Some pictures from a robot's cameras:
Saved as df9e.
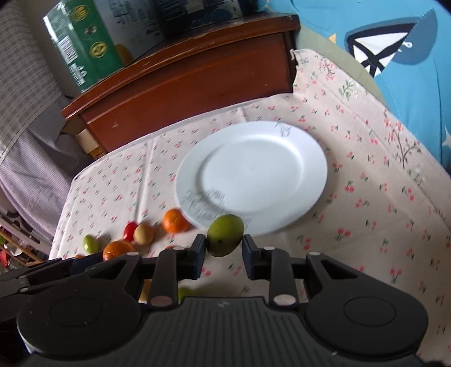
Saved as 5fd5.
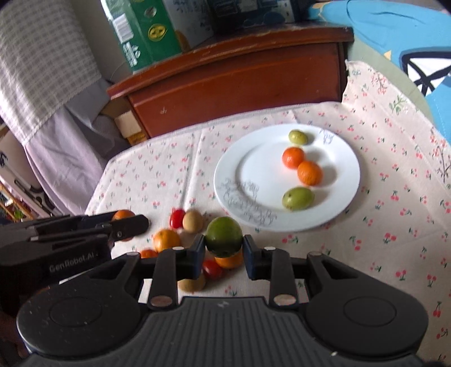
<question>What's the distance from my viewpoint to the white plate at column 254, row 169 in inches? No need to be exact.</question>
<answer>around 12 inches</answer>
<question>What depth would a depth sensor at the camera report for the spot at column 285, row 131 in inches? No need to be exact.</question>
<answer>around 13 inches</answer>
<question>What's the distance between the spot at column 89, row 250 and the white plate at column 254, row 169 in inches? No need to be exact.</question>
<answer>around 10 inches</answer>
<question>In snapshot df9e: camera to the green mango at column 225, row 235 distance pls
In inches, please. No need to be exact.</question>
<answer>around 5 inches</answer>
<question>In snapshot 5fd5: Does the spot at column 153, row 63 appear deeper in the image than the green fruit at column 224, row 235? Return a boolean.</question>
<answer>true</answer>
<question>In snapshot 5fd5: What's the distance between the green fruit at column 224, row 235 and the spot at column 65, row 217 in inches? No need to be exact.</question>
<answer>around 6 inches</answer>
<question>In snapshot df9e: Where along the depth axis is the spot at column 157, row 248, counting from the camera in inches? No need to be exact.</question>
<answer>around 10 inches</answer>
